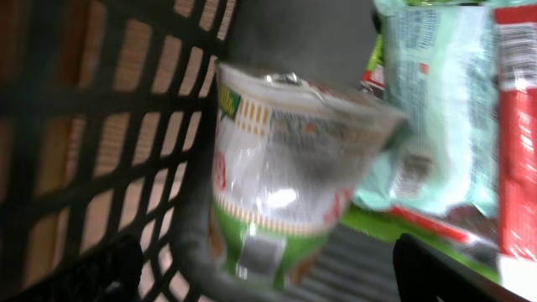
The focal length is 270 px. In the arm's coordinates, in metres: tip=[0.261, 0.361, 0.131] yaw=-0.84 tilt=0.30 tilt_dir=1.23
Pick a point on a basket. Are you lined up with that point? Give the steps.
Basket: pixel (109, 87)
Spot straight below the gripper: (275, 219)
Offset right in the image ~ -0.056 m
Offset up in the image ~ 0.054 m
Image right, in the arm's axes = (cos(yaw), sin(yaw)) = (cos(-0.84), sin(-0.84)) = (0.667, -0.745)
Image up, in the arm's axes = (-sin(yaw), cos(yaw)) = (0.745, 0.667)
Move = offset right * image right + offset up * image up = -0.056 * (0.667, -0.745) + 0.054 * (0.745, 0.667) = (0.003, 0.078) m
Goal = tip + move = (0.261, 0.361) + (0.003, 0.078) = (0.264, 0.439) m
Length of the move = sqrt(0.003**2 + 0.078**2) = 0.078 m
Lined up (within 0.02 m)? 0.078 >= 0.02, so no
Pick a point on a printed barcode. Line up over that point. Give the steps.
Printed barcode: pixel (517, 33)
Spot straight below the gripper: (275, 219)
Offset right in the image ~ 0.110 m
Offset up in the image ~ 0.084 m
Image right, in the arm's axes = (cos(yaw), sin(yaw)) = (cos(-0.84), sin(-0.84)) = (0.667, -0.745)
Image up, in the arm's axes = (-sin(yaw), cos(yaw)) = (0.745, 0.667)
Move = offset right * image right + offset up * image up = 0.110 * (0.667, -0.745) + 0.084 * (0.745, 0.667) = (0.136, -0.026) m
Goal = tip + move = (0.261, 0.361) + (0.136, -0.026) = (0.397, 0.335) m
Length of the move = sqrt(0.136**2 + (-0.026)**2) = 0.138 m
Lined up before the move (within 0.02 m)? 0.138 >= 0.02, so no
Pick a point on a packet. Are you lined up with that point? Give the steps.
Packet: pixel (304, 131)
Spot straight below the gripper: (275, 219)
Offset right in the image ~ 0.011 m
Offset up in the image ~ 0.040 m
Image right, in the arm's axes = (cos(yaw), sin(yaw)) = (cos(-0.84), sin(-0.84)) = (0.667, -0.745)
Image up, in the arm's axes = (-sin(yaw), cos(yaw)) = (0.745, 0.667)
Move = offset right * image right + offset up * image up = 0.011 * (0.667, -0.745) + 0.040 * (0.745, 0.667) = (0.037, 0.018) m
Goal = tip + move = (0.261, 0.361) + (0.037, 0.018) = (0.298, 0.379) m
Length of the move = sqrt(0.037**2 + 0.018**2) = 0.041 m
Lined up (within 0.02 m)? 0.041 >= 0.02, so no
